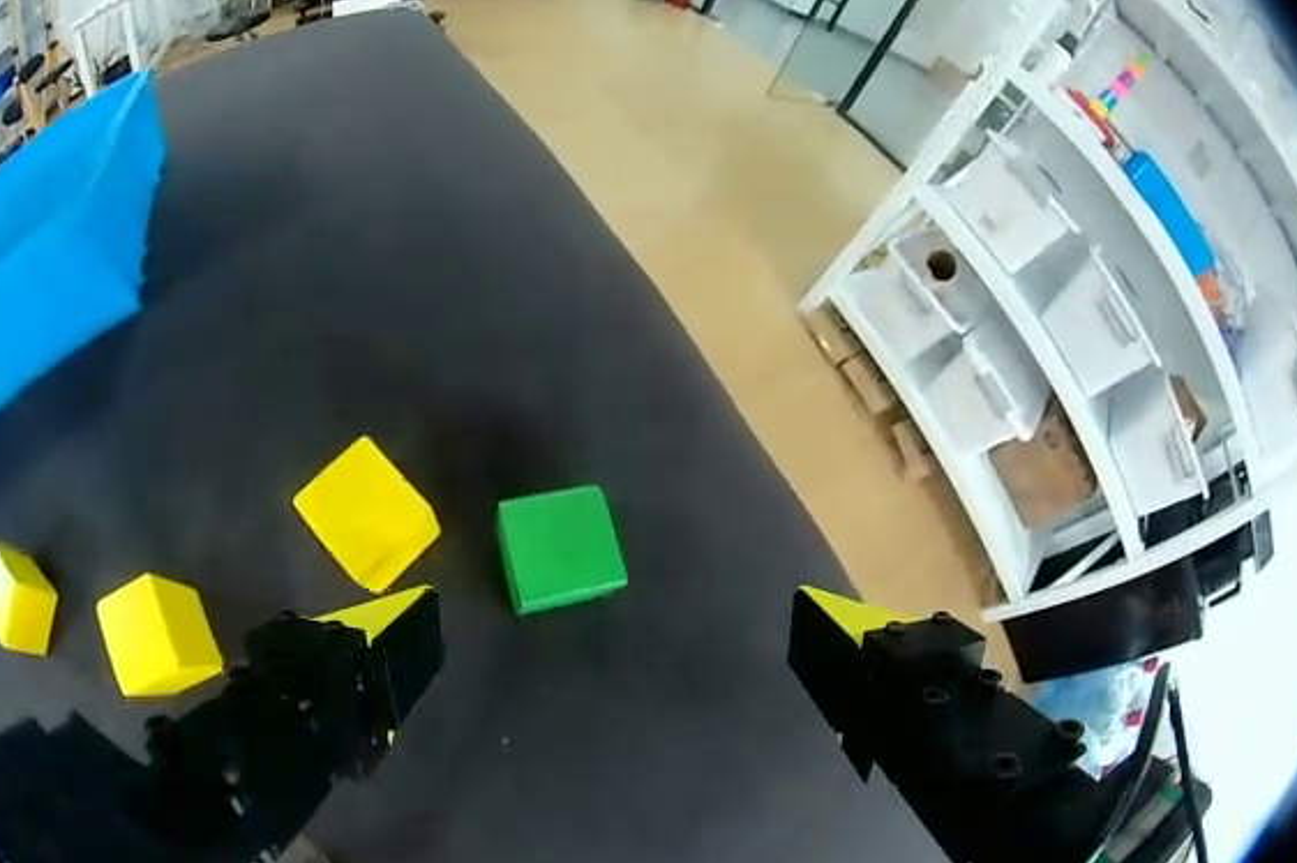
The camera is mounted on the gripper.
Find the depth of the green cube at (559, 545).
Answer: The green cube at (559, 545) sits 12.6 centimeters from the camera.
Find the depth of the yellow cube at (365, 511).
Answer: The yellow cube at (365, 511) sits 11.4 centimeters from the camera.
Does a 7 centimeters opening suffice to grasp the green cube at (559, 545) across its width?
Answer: Yes
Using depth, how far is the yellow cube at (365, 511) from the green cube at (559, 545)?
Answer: The estimated distance from the green cube at (559, 545) to the yellow cube at (365, 511) is 5.3 centimeters.
